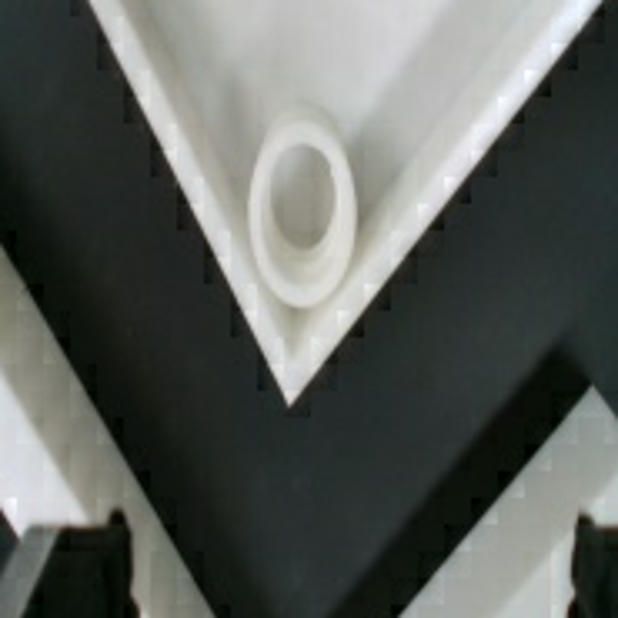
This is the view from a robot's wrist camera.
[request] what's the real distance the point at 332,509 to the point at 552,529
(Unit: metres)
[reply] 0.079 metres
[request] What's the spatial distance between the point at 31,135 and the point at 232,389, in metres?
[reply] 0.084 metres
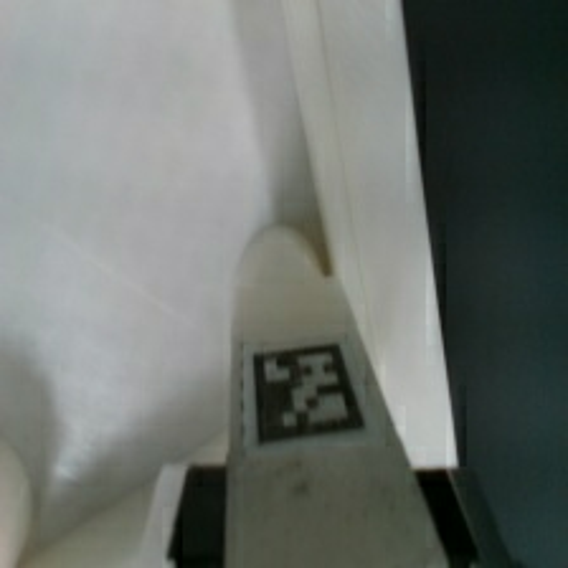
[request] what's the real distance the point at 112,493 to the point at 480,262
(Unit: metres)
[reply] 0.143 metres
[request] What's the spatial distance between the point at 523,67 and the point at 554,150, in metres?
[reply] 0.022 metres
